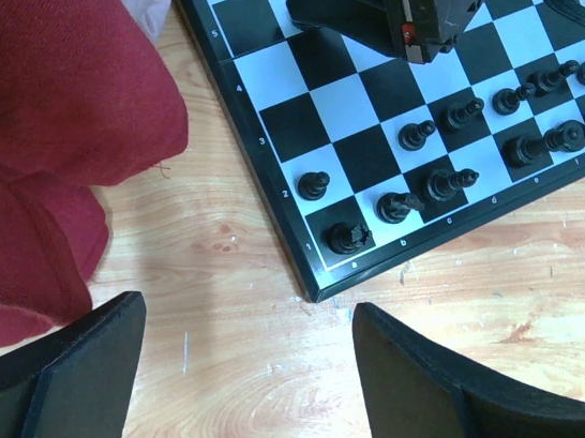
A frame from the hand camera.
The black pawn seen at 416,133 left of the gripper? No
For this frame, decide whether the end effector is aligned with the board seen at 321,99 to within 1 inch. No
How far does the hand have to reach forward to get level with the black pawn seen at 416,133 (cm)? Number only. 13.7
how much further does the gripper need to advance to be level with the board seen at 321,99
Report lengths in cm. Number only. 15.2
